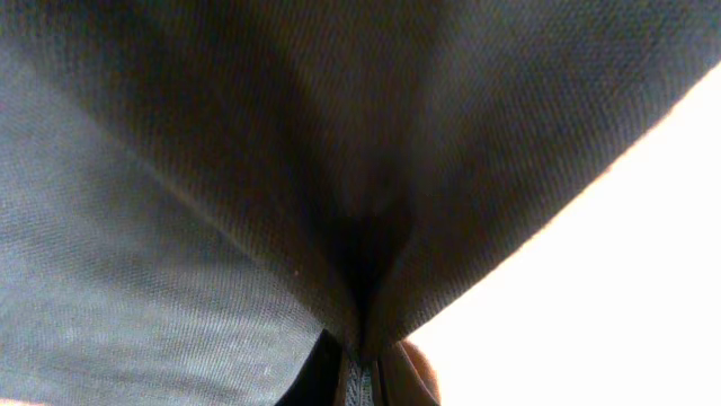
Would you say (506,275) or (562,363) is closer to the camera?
(506,275)

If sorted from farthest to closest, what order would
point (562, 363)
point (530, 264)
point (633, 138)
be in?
point (562, 363)
point (530, 264)
point (633, 138)

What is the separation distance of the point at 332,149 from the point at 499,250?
0.131 ft

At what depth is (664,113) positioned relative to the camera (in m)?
0.062

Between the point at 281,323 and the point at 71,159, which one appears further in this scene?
the point at 281,323

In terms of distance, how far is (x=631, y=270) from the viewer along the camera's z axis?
0.281ft

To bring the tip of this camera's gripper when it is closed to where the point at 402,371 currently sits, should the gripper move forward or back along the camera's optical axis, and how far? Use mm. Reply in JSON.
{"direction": "back", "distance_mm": 31}

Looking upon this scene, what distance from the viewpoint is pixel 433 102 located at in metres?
0.064

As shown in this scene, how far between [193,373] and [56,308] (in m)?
0.038

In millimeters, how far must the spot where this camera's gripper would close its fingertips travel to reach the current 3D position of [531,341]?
48

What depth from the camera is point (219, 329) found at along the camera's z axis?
93mm

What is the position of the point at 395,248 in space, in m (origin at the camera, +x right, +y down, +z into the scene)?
(0.007, 0.010, 0.080)

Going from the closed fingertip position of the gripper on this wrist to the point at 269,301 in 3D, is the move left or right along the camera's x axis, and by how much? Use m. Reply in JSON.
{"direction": "left", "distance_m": 0.021}

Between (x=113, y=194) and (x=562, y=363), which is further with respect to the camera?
(x=562, y=363)

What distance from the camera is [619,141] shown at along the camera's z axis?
6.4 centimetres

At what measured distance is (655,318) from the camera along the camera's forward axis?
0.096 meters

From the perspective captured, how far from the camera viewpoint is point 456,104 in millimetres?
64

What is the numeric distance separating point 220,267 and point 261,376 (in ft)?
0.133

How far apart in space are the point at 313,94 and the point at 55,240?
66mm

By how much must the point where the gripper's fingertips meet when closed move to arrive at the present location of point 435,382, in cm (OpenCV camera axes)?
(2.3, 2.1, 1.6)

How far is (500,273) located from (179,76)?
7.7 cm

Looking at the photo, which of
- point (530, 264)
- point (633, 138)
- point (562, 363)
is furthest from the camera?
point (562, 363)

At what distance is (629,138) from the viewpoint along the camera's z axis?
64 mm

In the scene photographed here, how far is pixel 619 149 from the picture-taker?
2.54 inches

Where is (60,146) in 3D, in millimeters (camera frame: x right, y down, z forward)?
(-55, -11, 66)

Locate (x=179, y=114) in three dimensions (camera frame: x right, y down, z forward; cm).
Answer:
(-3.2, -1.5, 6.3)

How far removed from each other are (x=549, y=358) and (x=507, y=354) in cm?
1.3
